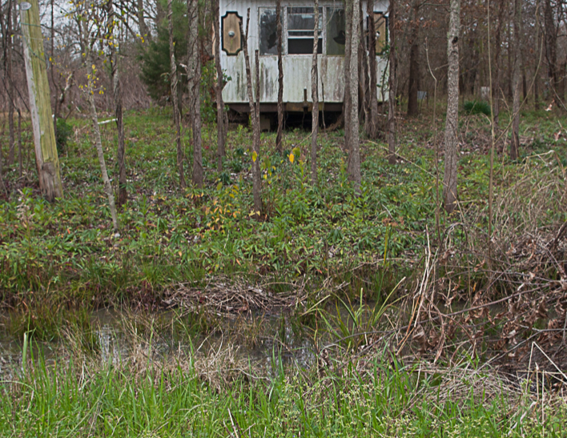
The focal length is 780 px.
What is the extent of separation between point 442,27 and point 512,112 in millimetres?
8082

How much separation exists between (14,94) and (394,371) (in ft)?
27.3

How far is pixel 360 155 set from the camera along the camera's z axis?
1009 centimetres

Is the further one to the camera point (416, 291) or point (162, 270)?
point (162, 270)

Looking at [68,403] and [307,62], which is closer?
[68,403]

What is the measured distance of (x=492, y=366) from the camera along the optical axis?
4.11 metres

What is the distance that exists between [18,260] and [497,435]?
4.89 m

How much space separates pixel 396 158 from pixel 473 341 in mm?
6549

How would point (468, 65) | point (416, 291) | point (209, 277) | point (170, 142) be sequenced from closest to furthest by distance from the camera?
1. point (416, 291)
2. point (209, 277)
3. point (170, 142)
4. point (468, 65)

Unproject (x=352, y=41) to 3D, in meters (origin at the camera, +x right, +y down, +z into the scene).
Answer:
(0.80, -1.99, 9.04)

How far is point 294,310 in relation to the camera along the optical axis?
6.12 m

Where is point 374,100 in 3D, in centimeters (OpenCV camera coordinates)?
(142, -182, 1229)

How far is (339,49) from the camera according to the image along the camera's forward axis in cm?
1464

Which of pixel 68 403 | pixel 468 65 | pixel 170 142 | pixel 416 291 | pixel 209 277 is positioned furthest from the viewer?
pixel 468 65

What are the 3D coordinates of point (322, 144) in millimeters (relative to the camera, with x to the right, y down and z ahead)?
(617, -1138, 12272)

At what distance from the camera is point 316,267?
6606 millimetres

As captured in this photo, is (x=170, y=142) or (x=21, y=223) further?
(x=170, y=142)

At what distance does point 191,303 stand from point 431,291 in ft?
7.72

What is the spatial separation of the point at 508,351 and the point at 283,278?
281 cm

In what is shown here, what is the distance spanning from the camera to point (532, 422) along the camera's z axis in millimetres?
3107

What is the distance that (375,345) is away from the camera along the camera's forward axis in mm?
4464

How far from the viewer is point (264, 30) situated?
1509 centimetres

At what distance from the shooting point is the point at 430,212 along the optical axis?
7.16 m
